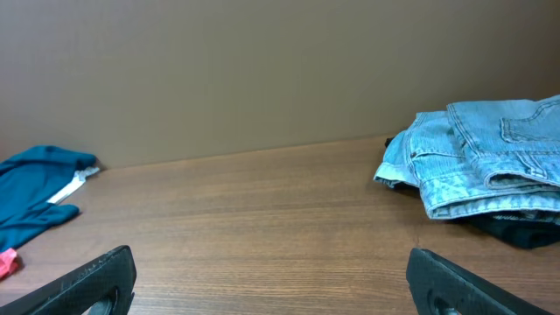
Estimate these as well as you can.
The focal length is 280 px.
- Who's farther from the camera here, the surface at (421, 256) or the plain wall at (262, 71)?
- the plain wall at (262, 71)
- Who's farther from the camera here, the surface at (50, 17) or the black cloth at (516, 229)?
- the surface at (50, 17)
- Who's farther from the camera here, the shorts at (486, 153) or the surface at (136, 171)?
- the surface at (136, 171)
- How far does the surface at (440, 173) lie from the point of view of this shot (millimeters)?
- approximately 334 millimeters
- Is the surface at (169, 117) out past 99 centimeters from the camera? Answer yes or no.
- no
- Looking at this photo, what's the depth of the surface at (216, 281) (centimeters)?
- approximately 33.5 centimeters
